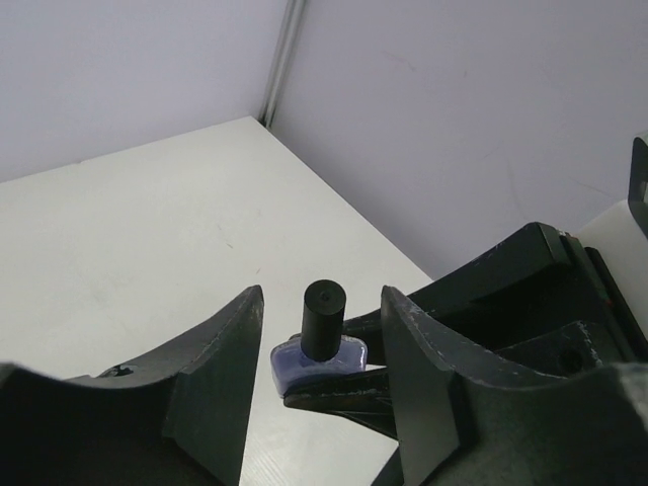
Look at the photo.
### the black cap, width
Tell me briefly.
The black cap: about 0.014 m.

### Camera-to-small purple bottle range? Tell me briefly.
Around 0.158 m.

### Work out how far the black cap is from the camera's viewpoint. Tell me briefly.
Close to 0.136 m.

